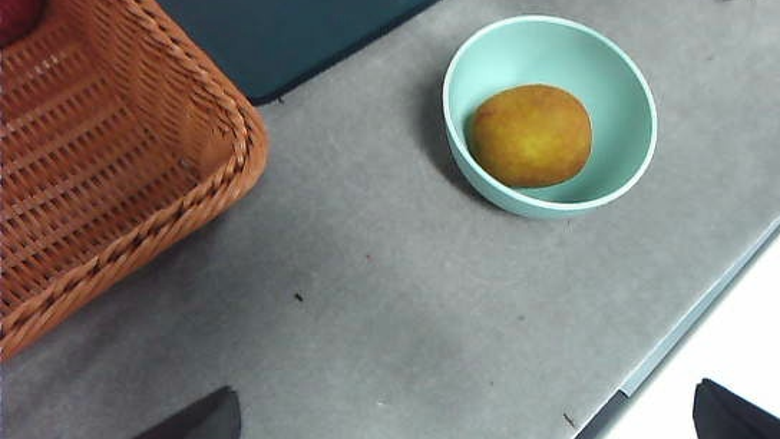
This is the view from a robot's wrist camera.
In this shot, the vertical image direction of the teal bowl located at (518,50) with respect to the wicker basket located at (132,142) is up.
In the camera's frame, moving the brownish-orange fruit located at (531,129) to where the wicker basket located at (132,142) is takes 8.4 inches left, 0.3 inches down and 0.1 inches back.
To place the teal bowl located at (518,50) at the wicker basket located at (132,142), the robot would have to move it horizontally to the left in the image.
